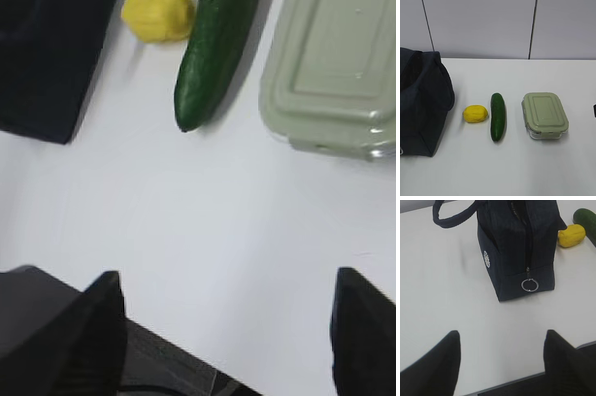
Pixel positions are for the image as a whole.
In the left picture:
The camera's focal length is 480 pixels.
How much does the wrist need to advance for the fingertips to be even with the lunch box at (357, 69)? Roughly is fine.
About 16 cm

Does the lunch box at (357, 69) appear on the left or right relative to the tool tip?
Right

